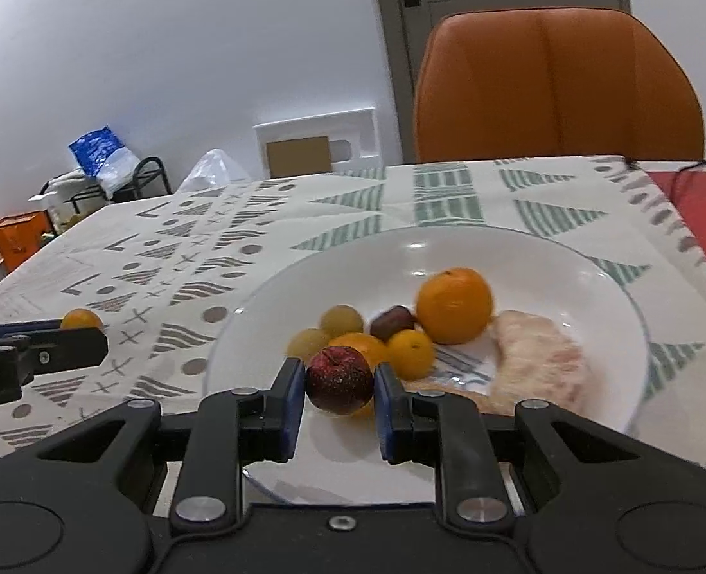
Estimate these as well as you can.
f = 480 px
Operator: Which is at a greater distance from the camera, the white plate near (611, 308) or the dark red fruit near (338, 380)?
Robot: white plate
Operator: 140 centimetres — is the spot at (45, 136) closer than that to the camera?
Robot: no
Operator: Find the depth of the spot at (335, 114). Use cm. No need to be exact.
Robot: 164
